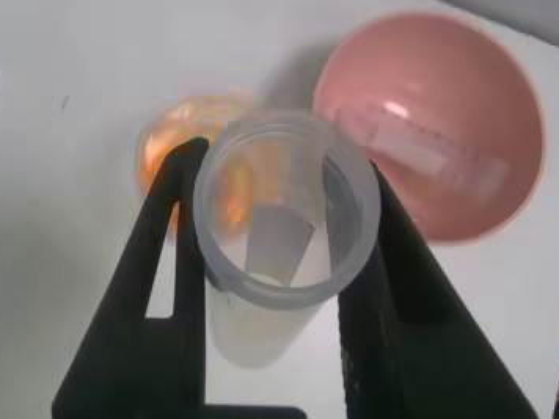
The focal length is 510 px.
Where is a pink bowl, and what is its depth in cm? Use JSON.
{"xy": [424, 91], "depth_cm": 36.4}
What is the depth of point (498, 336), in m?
0.367
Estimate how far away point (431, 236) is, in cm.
31.5
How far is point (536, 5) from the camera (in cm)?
37.9
